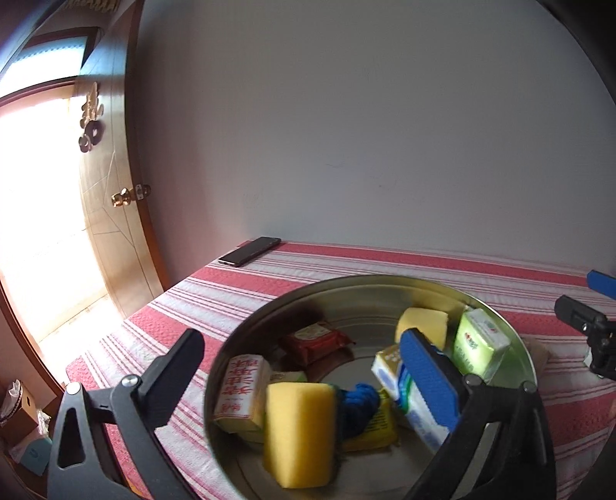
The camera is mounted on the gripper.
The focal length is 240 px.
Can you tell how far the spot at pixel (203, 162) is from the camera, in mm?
Its depth is about 615 mm.
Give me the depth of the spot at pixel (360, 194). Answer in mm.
The depth is 482 mm.
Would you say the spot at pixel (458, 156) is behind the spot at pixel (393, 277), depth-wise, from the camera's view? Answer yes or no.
yes
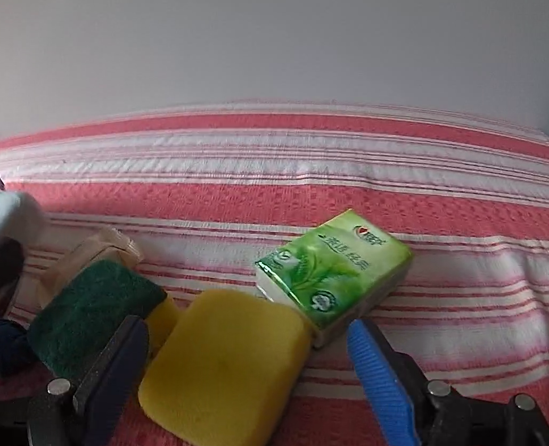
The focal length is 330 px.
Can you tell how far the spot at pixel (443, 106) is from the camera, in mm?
Its depth is about 416 mm.
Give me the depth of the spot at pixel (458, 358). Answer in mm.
The depth is 140 mm.
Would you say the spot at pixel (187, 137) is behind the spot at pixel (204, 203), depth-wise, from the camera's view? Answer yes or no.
yes
